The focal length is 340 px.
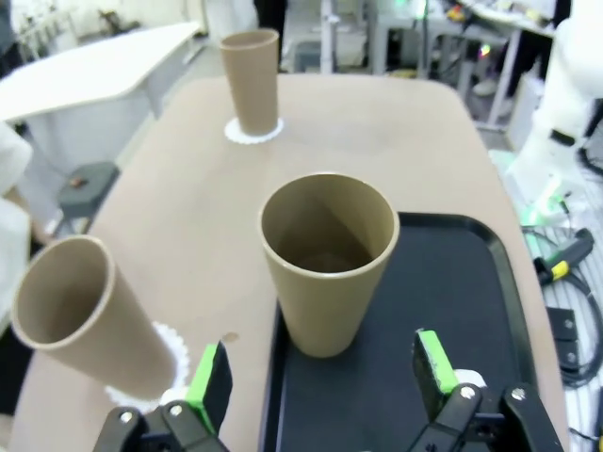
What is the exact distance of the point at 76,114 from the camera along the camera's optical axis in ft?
5.589

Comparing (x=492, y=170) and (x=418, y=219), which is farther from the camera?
(x=492, y=170)

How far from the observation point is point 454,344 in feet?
1.010

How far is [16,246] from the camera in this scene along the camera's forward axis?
421 millimetres

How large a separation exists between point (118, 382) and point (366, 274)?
0.204 m

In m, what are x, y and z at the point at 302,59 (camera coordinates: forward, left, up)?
(2.099, -0.011, 1.146)

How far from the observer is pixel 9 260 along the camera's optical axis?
391mm

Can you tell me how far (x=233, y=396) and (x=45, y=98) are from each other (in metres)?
1.097

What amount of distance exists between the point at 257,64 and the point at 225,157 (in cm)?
15.1

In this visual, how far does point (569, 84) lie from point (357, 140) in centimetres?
40.7

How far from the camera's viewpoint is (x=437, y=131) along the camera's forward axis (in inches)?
21.27

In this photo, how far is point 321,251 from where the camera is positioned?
291mm

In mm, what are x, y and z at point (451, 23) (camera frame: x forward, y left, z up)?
(1510, -824, 1142)

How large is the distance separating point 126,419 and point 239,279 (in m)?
0.290

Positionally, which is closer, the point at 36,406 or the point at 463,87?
the point at 36,406

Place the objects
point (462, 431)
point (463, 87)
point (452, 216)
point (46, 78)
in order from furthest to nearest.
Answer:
point (463, 87) → point (46, 78) → point (452, 216) → point (462, 431)

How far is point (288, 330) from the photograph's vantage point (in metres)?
0.298

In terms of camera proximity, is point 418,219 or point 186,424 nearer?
point 186,424

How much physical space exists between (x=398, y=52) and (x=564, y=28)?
77.94 inches

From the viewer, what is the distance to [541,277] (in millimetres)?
472

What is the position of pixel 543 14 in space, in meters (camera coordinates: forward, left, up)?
(1.270, -1.342, 1.204)

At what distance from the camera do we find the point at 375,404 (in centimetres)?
27.6

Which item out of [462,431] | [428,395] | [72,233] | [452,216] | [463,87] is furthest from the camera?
[463,87]
